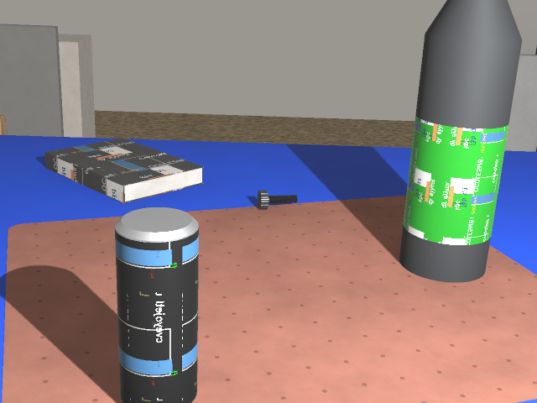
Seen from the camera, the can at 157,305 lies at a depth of 17 inches.
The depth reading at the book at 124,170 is 36 inches.
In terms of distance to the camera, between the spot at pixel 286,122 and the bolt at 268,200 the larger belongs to the spot at pixel 286,122.
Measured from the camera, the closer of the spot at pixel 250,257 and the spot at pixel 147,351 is the spot at pixel 147,351.
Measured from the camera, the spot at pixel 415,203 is 27 inches away.
